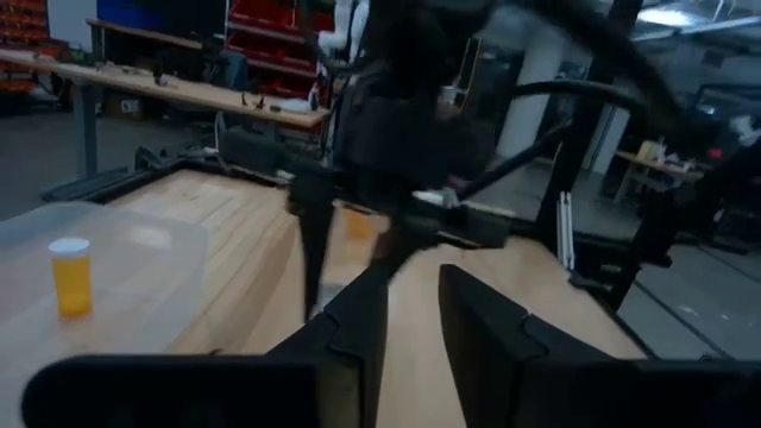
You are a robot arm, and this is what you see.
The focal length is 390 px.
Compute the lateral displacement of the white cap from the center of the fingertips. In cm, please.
26.3 cm to the left.

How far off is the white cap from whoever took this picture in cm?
30.4 cm.

